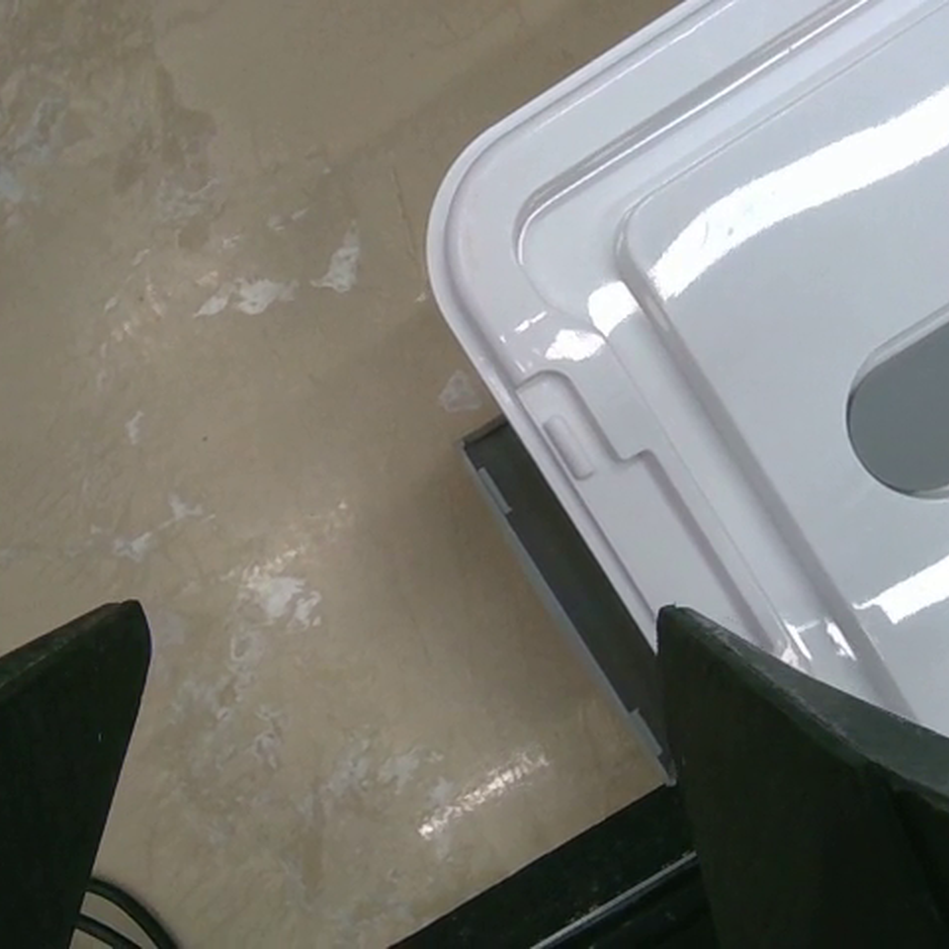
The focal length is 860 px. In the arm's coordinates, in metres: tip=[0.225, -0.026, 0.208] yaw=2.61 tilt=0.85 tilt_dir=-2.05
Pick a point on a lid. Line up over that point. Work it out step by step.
Lid: pixel (851, 252)
Going straight down, the gripper lands at: (444, 544)
Error right in the image ≈ 0.097 m
Error up in the image ≈ 0.076 m
Image right, in the arm's axes = (cos(yaw), sin(yaw)) = (cos(2.61), sin(2.61)) = (-0.862, 0.507)
Image up, in the arm's axes = (-sin(yaw), cos(yaw)) = (-0.507, -0.862)
Move = error right * image right + error up * image up = 0.097 * (-0.862, 0.507) + 0.076 * (-0.507, -0.862) = (-0.122, -0.016) m
Goal = tip + move = (0.225, -0.026) + (-0.122, -0.016) = (0.103, -0.042) m
Distance to move = sqrt((-0.122)^2 + (-0.016)^2) = 0.123 m
Already lined up (within 0.02 m)? 0.123 >= 0.02, so no
